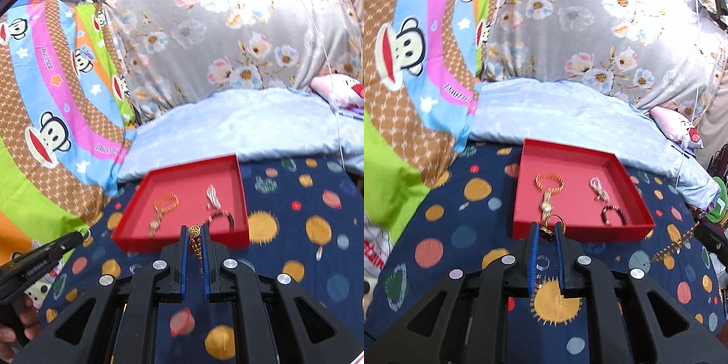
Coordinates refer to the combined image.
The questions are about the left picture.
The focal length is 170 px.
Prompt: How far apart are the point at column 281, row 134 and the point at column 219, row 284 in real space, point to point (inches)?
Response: 20.8

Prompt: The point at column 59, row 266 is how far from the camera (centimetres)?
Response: 32.7

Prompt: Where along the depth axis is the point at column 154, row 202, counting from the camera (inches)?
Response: 16.9

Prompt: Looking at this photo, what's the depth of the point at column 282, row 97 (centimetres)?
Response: 82.4

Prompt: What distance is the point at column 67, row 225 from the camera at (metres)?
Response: 0.391

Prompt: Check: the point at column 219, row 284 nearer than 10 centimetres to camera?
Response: Yes.

